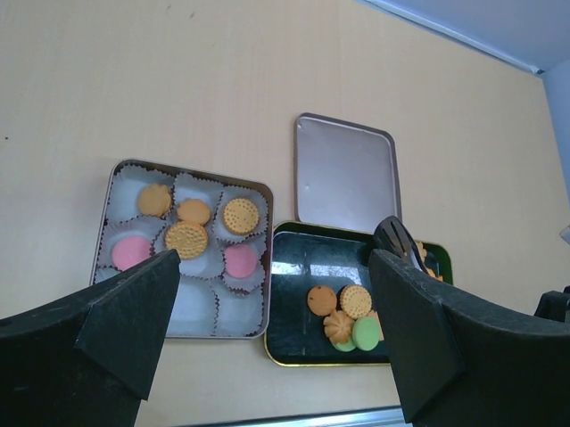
Comparing how far the spot at pixel column 6, row 253 and the spot at pixel column 427, row 148 are from the camera, the farther is the spot at pixel column 427, row 148.
From the camera's viewpoint, the closer of the spot at pixel column 76, row 299 and the spot at pixel column 544, row 305 is the spot at pixel column 76, row 299.
Looking through the camera, the spot at pixel column 445, row 43 is about 74 cm away.
The image puts the spot at pixel column 516, row 26 at a depth of 76 cm.
